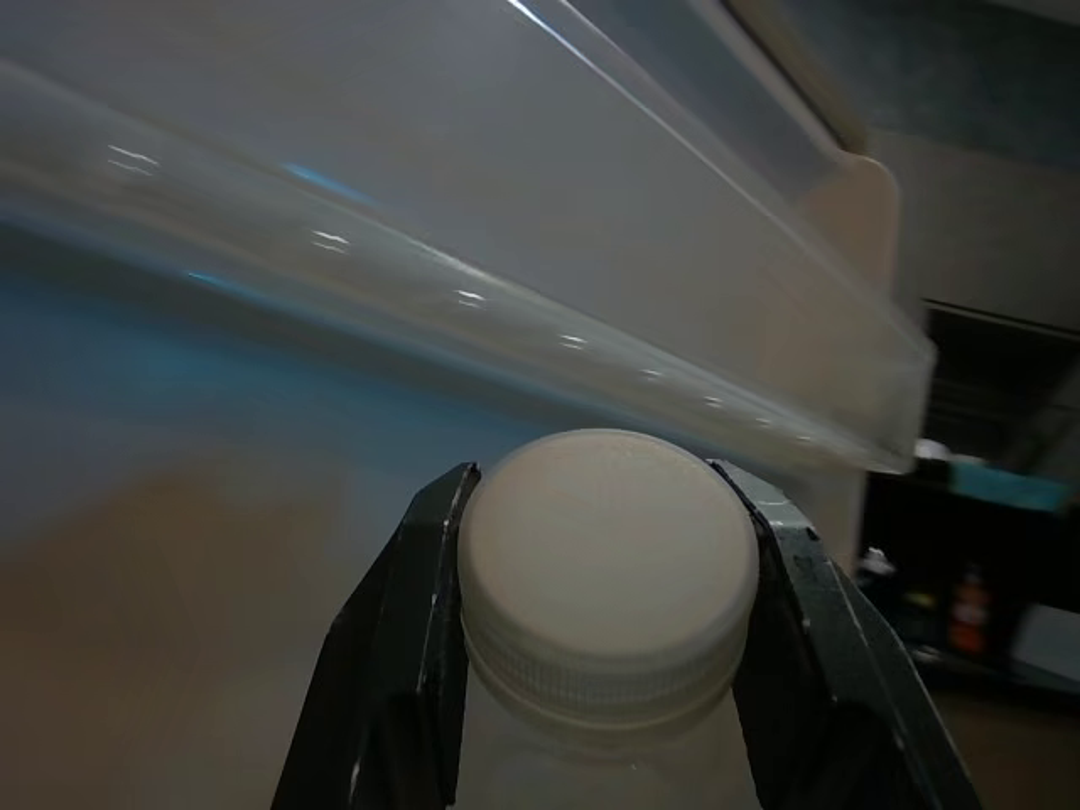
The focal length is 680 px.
the white cap z distance from camera = 77mm
